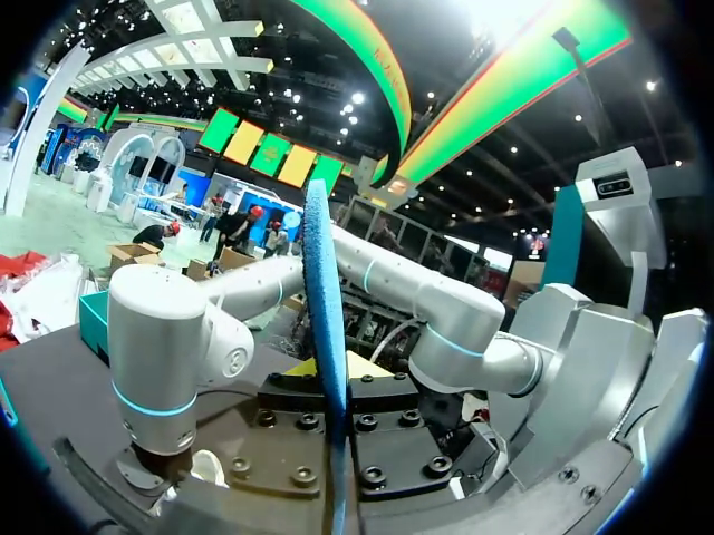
<question>Please compute the straight-line distance between the spot at <354, 343> and the spot at <511, 237>. Give it in m.</question>
<answer>Somewhere around 6.98 metres.</answer>
<question>Please compute the straight-line distance between the spot at <472, 217> and the spot at <314, 69>. Give it in m.</question>
<answer>Somewhere around 6.47 metres.</answer>
<question>Please compute the straight-line distance between the spot at <186, 123> and the spot at <175, 143>. Give it in m.</question>
<answer>Somewhere around 2.80 metres.</answer>
<question>Say the depth of the spot at <314, 69>. Give it in m.</question>
<answer>It's roughly 3.95 metres from the lens.</answer>
<question>The spot at <258, 149> — depth in m?</question>
<answer>Roughly 6.58 metres.</answer>
